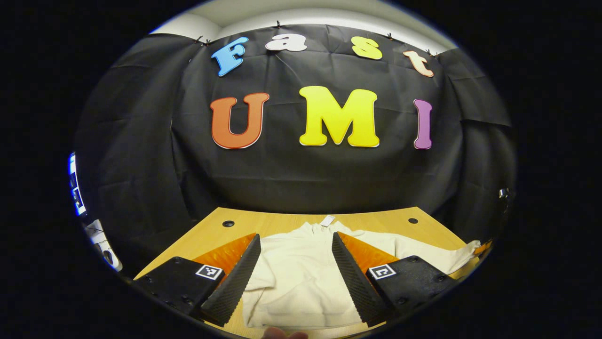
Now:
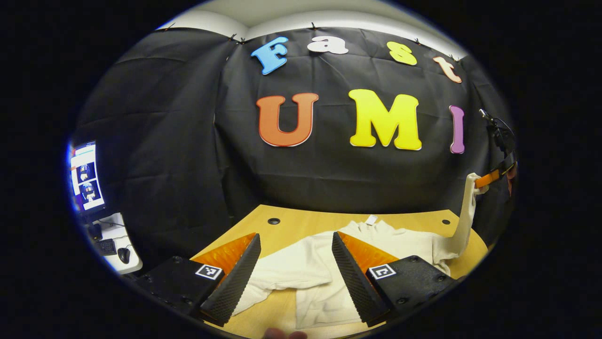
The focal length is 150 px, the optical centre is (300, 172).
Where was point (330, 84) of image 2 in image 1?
[282, 83]
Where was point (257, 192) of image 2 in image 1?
[214, 195]
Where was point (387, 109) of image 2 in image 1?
[340, 105]
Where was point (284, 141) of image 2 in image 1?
[235, 143]
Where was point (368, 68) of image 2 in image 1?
[325, 63]
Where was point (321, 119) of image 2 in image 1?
[272, 119]
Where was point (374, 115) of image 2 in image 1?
[325, 112]
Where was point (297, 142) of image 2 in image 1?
[247, 143]
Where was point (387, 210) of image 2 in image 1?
[343, 210]
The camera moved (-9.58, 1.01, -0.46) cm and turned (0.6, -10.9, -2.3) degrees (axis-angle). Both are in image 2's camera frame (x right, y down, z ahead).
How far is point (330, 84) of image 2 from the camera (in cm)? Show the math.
Same point in image 1: (282, 83)
Lens distortion: too large to triangulate
Depth by eye: about 58.7 cm
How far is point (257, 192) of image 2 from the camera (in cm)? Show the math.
Same point in image 1: (214, 195)
Lens distortion: too large to triangulate
Depth by eye: about 78.4 cm
